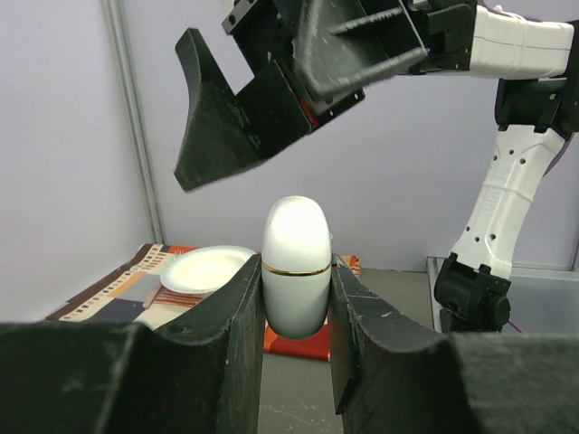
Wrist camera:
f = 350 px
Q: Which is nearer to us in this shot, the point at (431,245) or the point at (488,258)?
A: point at (488,258)
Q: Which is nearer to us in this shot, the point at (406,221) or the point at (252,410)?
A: point at (252,410)
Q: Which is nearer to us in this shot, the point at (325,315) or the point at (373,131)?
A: point at (325,315)
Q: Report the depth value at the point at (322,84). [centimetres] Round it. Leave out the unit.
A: 13
